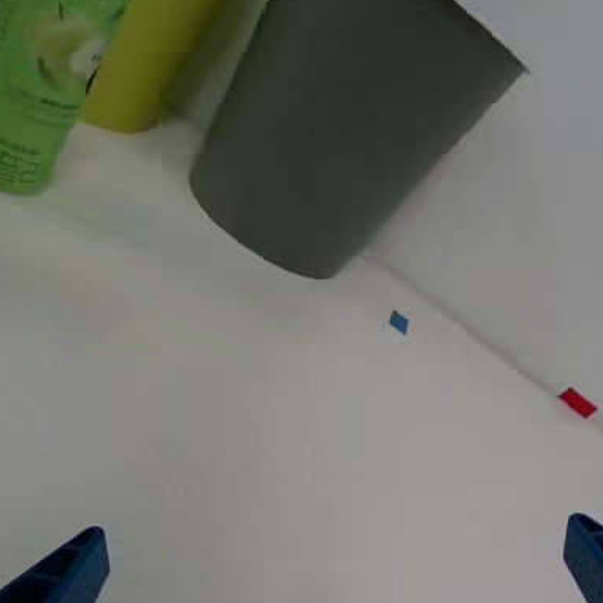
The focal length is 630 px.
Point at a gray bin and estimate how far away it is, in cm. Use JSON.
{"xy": [351, 76], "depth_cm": 41.9}
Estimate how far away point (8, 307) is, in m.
0.29
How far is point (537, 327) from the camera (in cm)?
67.6
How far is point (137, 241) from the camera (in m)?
0.40
